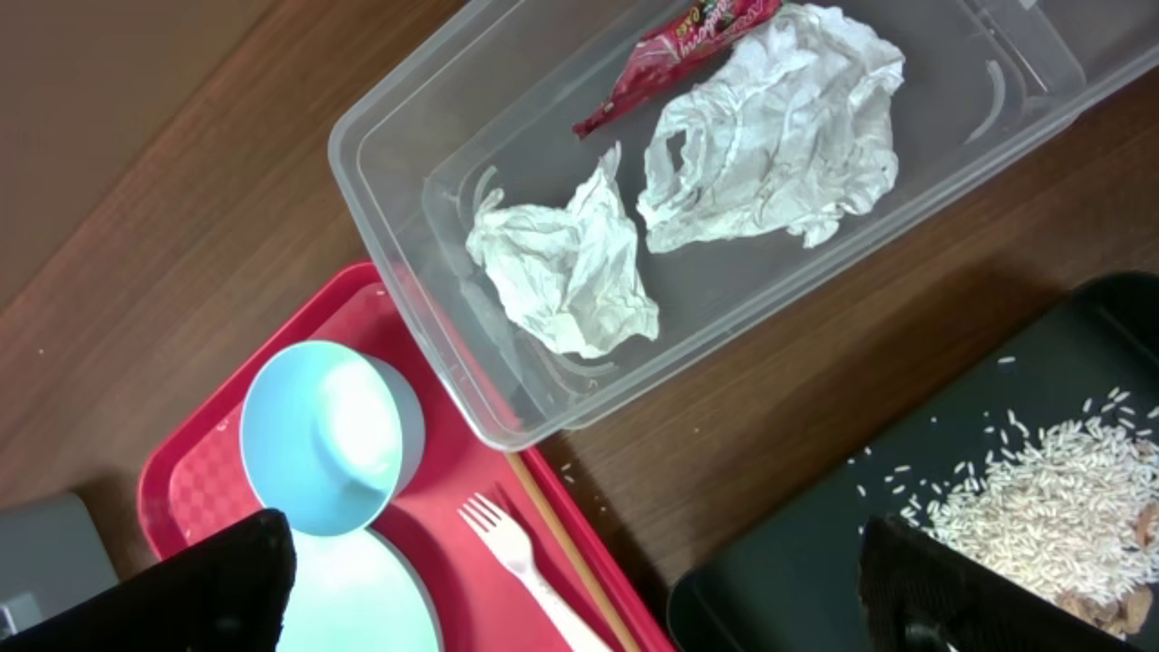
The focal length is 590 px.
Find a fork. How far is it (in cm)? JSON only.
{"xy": [497, 527], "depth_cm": 35.9}
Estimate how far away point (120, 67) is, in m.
0.473
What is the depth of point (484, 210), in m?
0.347
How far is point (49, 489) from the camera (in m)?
0.490
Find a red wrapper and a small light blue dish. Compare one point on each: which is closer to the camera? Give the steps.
Red wrapper: at (678, 46), depth: about 31.8 cm
Small light blue dish: at (332, 413), depth: about 39.9 cm
Compare the depths: 31.8 < 39.9
Closer: red wrapper
